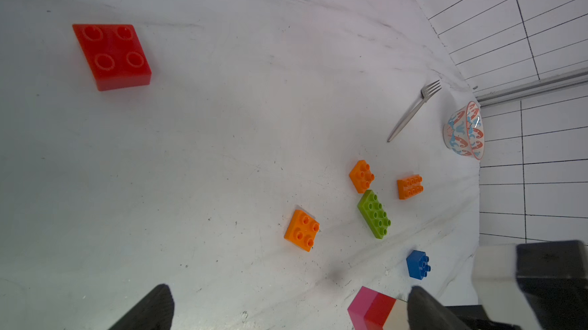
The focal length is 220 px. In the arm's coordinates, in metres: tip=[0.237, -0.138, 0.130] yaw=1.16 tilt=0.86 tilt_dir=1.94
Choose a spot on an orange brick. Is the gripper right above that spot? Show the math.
Orange brick: pixel (301, 231)
Spot straight below the gripper: (202, 246)
Offset right in the picture ≈ 0.094 m
Offset up in the picture ≈ 0.004 m
Picture right, in the arm's axes = (cos(yaw), sin(yaw)) = (cos(1.16), sin(1.16)) = (0.399, 0.917)
Picture up, in the arm's axes = (-sin(yaw), cos(yaw)) = (-0.917, 0.399)
Move = offset right × picture right + offset up × picture up = 0.094 × (0.399, 0.917) + 0.004 × (-0.917, 0.399) = (0.034, 0.088) m
Target = tip + move = (0.237, -0.138) + (0.034, 0.088) = (0.271, -0.050) m
Distance to move = √(0.034² + 0.088²) = 0.094 m
Lined up (within 0.02 m)? 0.094 ≥ 0.02, so no
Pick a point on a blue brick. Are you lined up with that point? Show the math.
Blue brick: pixel (419, 267)
Spot straight below the gripper: (202, 246)
Offset right in the picture ≈ 0.340 m
Offset up in the picture ≈ -0.075 m
Picture right, in the arm's axes = (cos(yaw), sin(yaw)) = (cos(1.16), sin(1.16)) = (0.399, 0.917)
Picture up, in the arm's axes = (-sin(yaw), cos(yaw)) = (-0.917, 0.399)
Move = offset right × picture right + offset up × picture up = 0.340 × (0.399, 0.917) + (-0.075) × (-0.917, 0.399) = (0.204, 0.282) m
Target = tip + move = (0.237, -0.138) + (0.204, 0.282) = (0.441, 0.144) m
Distance to move = √(0.204² + 0.282²) = 0.348 m
Lined up (within 0.02 m)? 0.348 ≥ 0.02, so no
